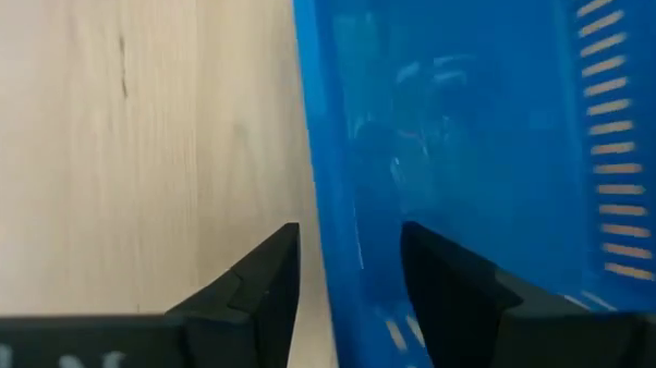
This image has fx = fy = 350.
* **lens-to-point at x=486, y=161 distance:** 14.0 centimetres
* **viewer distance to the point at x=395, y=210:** 13.5 centimetres
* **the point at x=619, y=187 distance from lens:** 13.9 centimetres
